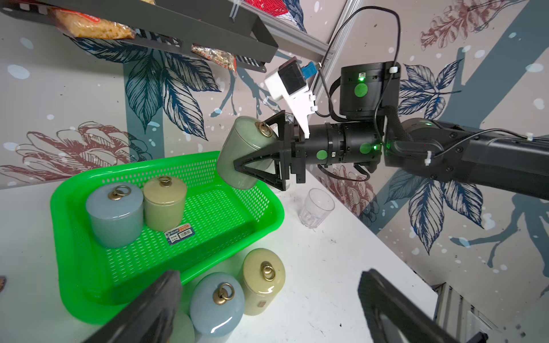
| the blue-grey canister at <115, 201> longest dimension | 11.4 cm |
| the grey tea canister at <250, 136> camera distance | 27.2 cm |
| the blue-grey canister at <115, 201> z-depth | 32.9 cm |
